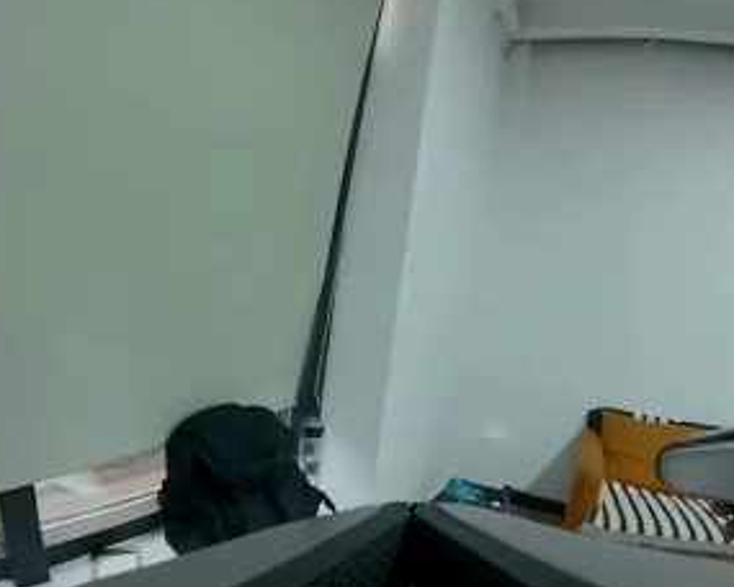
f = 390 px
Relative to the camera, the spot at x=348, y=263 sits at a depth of 126 cm.
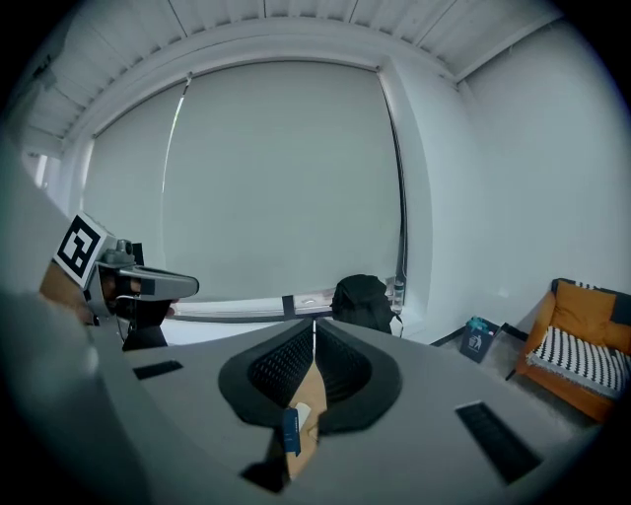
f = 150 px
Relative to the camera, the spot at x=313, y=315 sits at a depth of 102 cm.
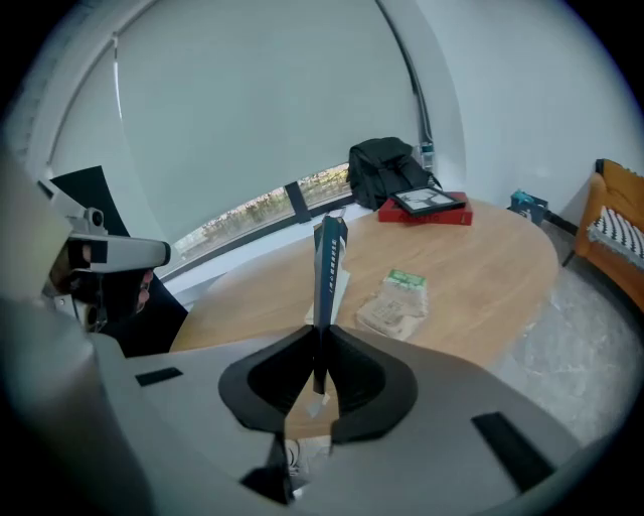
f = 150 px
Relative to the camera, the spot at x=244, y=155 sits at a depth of 60 cm.
